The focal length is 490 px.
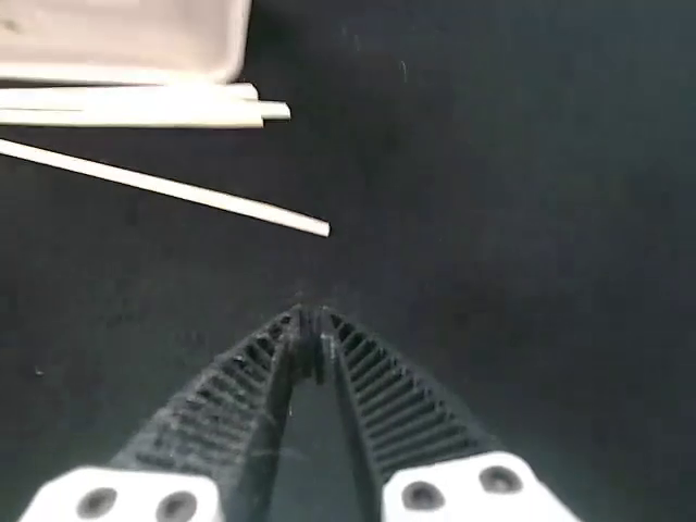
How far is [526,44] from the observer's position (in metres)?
0.236

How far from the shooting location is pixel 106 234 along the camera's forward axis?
0.674 feet

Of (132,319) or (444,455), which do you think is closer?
(444,455)

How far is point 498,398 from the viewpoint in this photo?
0.195 m

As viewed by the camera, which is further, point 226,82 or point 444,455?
point 226,82

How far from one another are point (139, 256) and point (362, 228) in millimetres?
93

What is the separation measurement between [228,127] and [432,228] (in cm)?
10.1

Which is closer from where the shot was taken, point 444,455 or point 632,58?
point 444,455

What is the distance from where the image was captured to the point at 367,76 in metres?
0.228

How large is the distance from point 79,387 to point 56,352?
0.057 ft

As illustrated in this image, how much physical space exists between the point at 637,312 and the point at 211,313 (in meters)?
0.176

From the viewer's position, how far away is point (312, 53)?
23.0 cm

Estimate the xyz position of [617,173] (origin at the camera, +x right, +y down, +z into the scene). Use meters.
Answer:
(0.114, -0.039, 0.221)

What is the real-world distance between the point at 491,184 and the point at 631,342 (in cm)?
8.7

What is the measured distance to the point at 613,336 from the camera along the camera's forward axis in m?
0.202

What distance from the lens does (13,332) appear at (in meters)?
0.196

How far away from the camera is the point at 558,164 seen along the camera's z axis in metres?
0.221

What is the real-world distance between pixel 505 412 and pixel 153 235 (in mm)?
160

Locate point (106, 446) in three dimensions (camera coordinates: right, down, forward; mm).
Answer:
(-97, 70, 187)

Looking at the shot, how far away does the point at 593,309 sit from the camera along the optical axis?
20.5cm

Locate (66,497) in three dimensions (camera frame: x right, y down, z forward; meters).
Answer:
(-0.044, 0.035, 0.072)
